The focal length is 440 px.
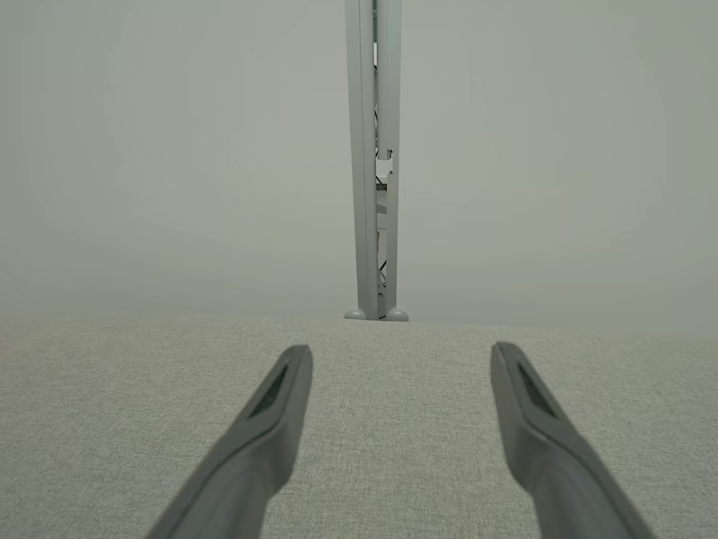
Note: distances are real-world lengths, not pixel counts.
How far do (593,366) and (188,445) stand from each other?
0.324m

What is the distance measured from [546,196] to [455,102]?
0.626 feet

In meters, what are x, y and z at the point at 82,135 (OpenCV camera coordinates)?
(-0.420, -0.202, 0.725)

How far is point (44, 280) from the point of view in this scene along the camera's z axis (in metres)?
0.826

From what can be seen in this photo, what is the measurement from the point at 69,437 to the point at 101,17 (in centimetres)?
60.9

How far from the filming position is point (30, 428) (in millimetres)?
299

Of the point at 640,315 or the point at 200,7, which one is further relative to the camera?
the point at 640,315

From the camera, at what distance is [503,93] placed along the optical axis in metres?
0.624

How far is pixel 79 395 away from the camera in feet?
1.092

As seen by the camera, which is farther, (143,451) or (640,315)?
(640,315)

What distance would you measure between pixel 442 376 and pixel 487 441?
0.082 metres

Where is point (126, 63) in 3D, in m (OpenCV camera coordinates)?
(-0.328, -0.289, 0.680)

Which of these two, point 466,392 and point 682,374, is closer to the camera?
point 466,392

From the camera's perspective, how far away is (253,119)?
2.241 feet

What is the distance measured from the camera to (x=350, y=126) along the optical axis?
2.191ft

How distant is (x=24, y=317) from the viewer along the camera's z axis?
49.6 cm

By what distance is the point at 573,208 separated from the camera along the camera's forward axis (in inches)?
25.94

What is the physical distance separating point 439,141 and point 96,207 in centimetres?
55.9

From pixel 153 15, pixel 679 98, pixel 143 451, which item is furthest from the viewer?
pixel 153 15

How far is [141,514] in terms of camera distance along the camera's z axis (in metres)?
0.230

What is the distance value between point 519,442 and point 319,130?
0.646 meters

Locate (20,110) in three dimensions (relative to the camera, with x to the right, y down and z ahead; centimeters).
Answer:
(-51.1, -23.9, 72.4)

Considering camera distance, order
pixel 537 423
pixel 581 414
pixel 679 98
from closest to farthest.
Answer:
1. pixel 537 423
2. pixel 581 414
3. pixel 679 98
